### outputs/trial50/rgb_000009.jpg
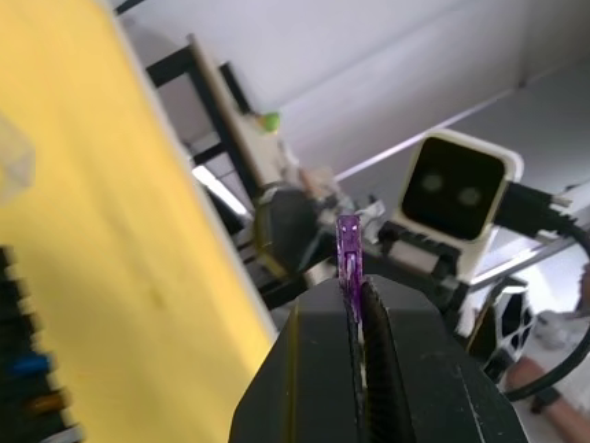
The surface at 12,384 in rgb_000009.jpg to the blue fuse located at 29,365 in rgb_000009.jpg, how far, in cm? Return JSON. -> {"result_cm": 1.1}
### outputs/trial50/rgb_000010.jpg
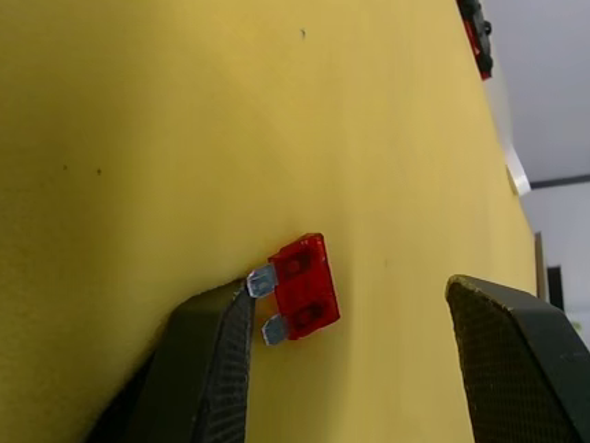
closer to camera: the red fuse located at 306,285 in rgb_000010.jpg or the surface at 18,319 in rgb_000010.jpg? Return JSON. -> {"result": "surface at 18,319 in rgb_000010.jpg"}
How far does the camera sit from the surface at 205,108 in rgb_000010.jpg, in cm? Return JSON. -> {"result_cm": 9.4}
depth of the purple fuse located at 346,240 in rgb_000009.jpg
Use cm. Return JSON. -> {"result_cm": 10.2}
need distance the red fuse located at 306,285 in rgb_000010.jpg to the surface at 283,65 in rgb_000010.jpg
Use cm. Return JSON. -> {"result_cm": 5.2}
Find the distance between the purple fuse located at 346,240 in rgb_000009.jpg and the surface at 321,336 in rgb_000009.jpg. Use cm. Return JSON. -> {"result_cm": 3.3}
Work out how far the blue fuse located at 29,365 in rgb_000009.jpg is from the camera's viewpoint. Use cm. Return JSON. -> {"result_cm": 18.8}
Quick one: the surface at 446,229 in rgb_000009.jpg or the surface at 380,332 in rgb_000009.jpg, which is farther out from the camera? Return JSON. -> {"result": "surface at 446,229 in rgb_000009.jpg"}
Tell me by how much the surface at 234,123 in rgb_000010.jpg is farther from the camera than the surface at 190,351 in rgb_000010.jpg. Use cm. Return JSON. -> {"result_cm": 3.5}
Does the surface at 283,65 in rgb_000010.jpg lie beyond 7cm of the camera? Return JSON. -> {"result": true}
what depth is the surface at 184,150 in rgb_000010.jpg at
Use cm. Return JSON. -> {"result_cm": 8.8}
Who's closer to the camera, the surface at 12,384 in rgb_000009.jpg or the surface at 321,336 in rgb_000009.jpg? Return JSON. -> {"result": "surface at 321,336 in rgb_000009.jpg"}
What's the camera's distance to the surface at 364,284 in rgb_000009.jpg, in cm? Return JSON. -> {"result_cm": 9.3}
